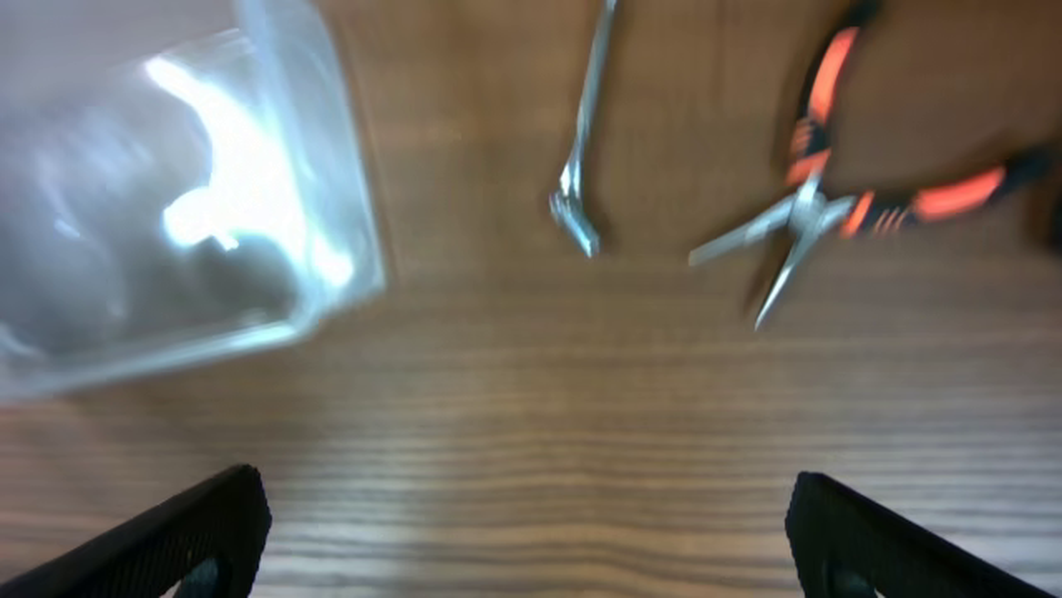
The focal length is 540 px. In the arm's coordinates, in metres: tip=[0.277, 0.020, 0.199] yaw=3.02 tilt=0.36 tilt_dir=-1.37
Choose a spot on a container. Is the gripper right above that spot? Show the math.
Container: at (189, 243)
Going straight down, the gripper lands at: (572, 330)
Offset right in the image ≈ -0.234 m
Offset up in the image ≈ 0.047 m
Image right, in the arm's axes = (cos(yaw), sin(yaw)) = (cos(3.02), sin(3.02)) = (-0.993, 0.121)
Image up, in the arm's axes = (-sin(yaw), cos(yaw)) = (-0.121, -0.993)
Move = offset right * image right + offset up * image up = -0.234 * (-0.993, 0.121) + 0.047 * (-0.121, -0.993) = (0.227, -0.075) m
Target = tip + move = (0.277, 0.020) + (0.227, -0.075) = (0.504, -0.055) m
Length of the move = sqrt(0.227^2 + (-0.075)^2) = 0.239 m
Lined up (within 0.02 m)? 0.239 >= 0.02, so no
